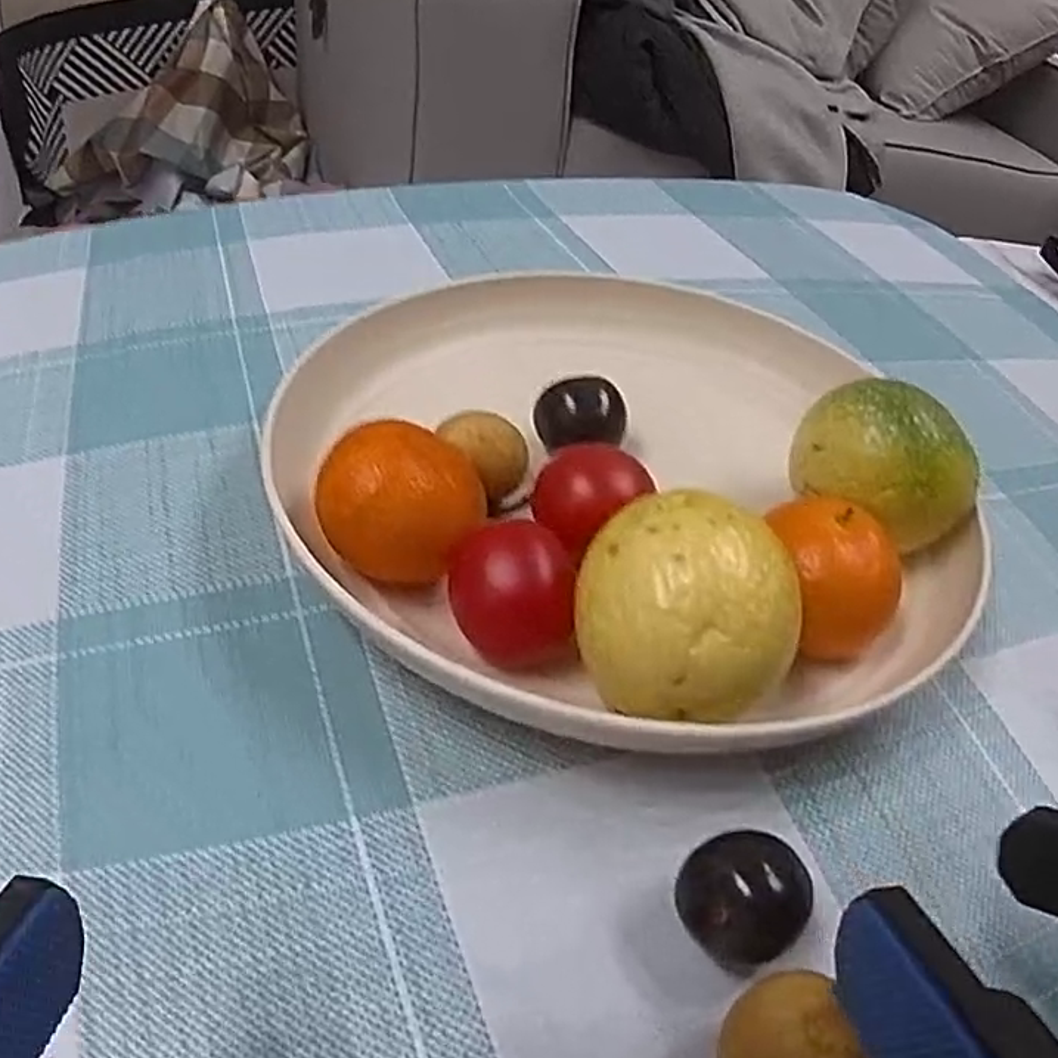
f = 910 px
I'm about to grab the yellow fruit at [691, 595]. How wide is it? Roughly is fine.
4 cm
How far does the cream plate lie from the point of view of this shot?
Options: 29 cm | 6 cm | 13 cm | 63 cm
29 cm
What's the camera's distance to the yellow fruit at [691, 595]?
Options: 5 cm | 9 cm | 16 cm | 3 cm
16 cm
